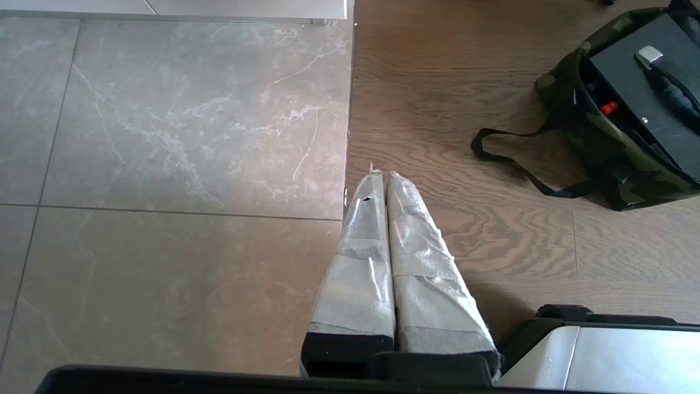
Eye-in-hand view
Prompt: Ranking the black handle at pixel x=675, y=90 and the spot at pixel x=548, y=109 by distance from the camera, which comes out farther?
Options: the spot at pixel x=548, y=109 | the black handle at pixel x=675, y=90
Response: the spot at pixel x=548, y=109

Prompt: How far back from the lens is the spot at pixel x=514, y=105?
Options: 16.5 inches | 48.8 inches | 28.4 inches | 9.6 inches
Response: 28.4 inches

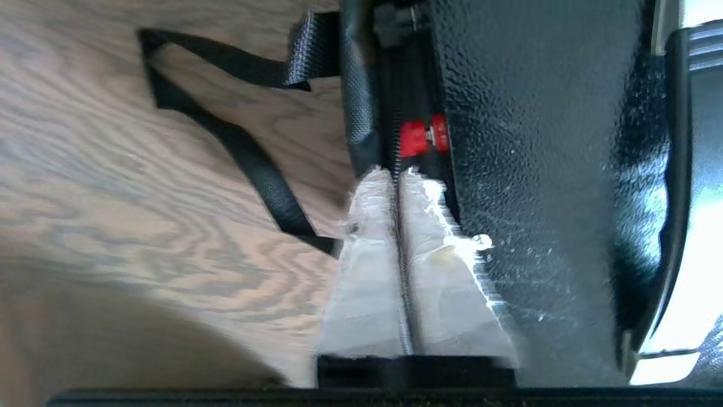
Prompt: Ranking the case at pixel x=537, y=169 and the spot at pixel x=235, y=86 by distance from the camera, which comes out farther?
Options: the spot at pixel x=235, y=86 | the case at pixel x=537, y=169
Response: the spot at pixel x=235, y=86

Prompt: How far back from the lens is the spot at pixel x=327, y=207?
Options: 12.6 inches | 27.1 inches
Response: 12.6 inches

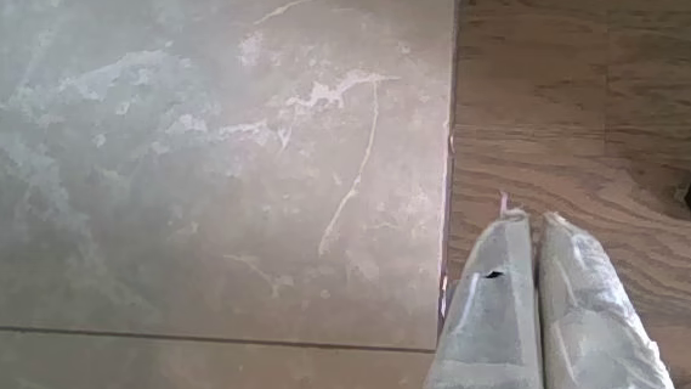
Prompt: How far back from the lens is the spot at pixel x=650, y=293?
Options: 24.0 inches | 44.2 inches
Response: 24.0 inches

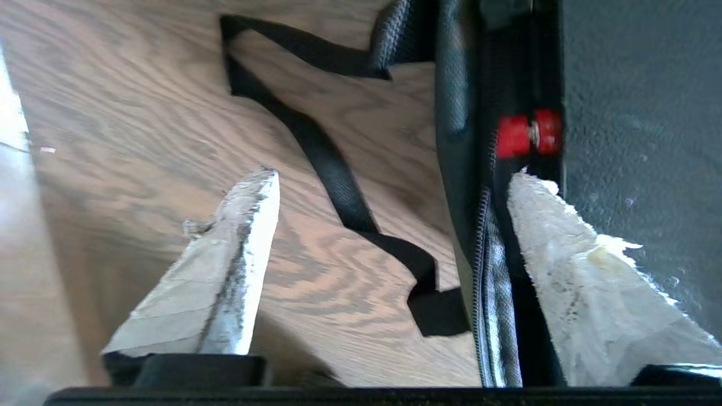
Prompt: How far back from the lens is the small red latch at pixel x=527, y=132?
Options: 4.8 inches | 2.5 inches | 9.0 inches
Response: 4.8 inches

